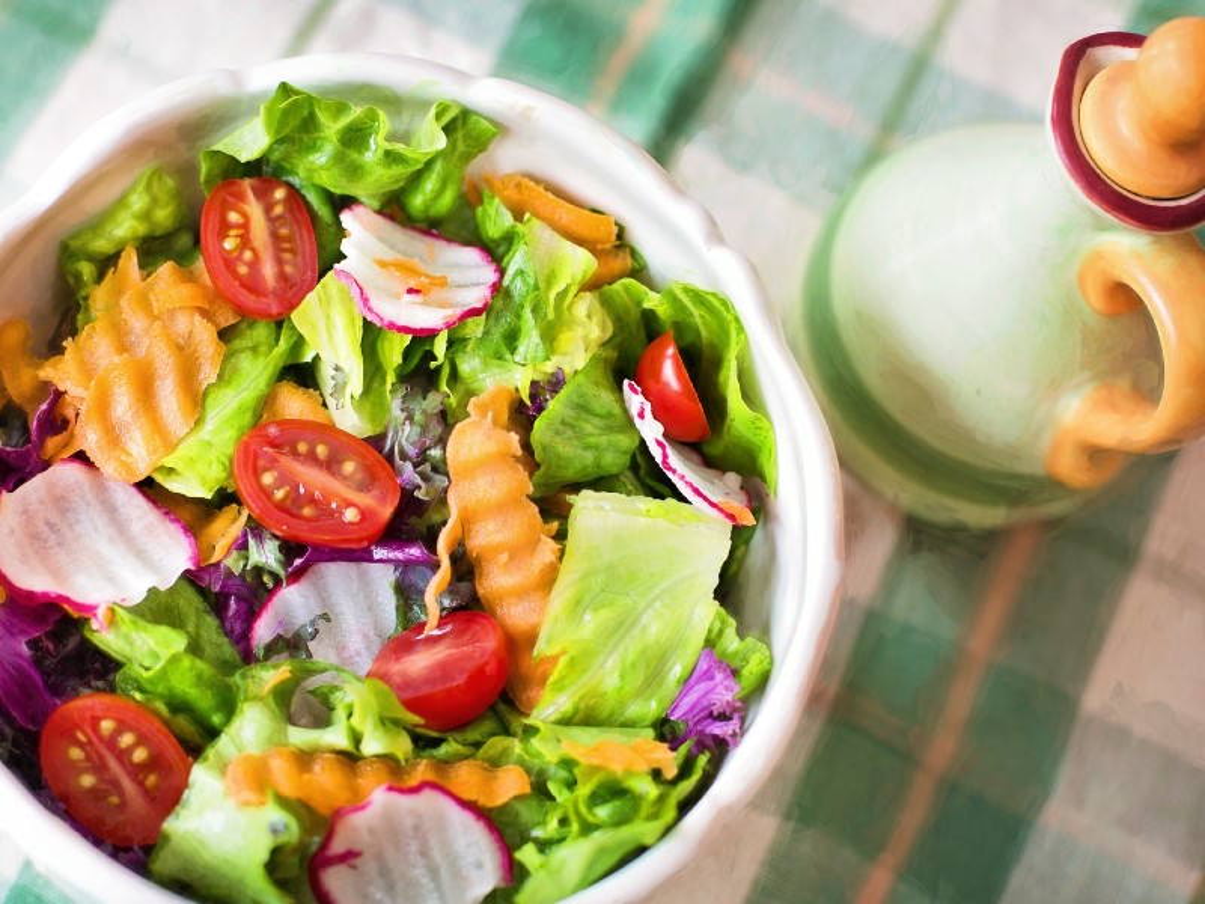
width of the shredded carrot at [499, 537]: 0.8 inches
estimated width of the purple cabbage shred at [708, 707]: 0.5 inches
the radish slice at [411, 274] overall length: 1.2 inches
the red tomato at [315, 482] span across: 0.9 inches
